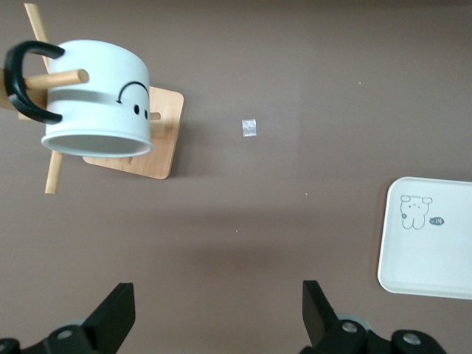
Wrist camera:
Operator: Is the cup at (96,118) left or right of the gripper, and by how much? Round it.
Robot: Should be 0.11m to the left.
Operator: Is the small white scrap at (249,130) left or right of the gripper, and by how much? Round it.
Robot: Should be 0.03m to the right.
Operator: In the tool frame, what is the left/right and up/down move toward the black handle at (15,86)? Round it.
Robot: Move 0.15m to the left and 0.13m up.
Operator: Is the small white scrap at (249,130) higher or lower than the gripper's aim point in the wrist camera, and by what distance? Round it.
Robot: 0.12m up.
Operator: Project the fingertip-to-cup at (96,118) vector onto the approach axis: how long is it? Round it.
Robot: 0.08m along the approach axis.
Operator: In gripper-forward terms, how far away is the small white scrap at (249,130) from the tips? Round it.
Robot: It's 0.37m.
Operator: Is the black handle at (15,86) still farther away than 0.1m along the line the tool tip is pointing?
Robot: No
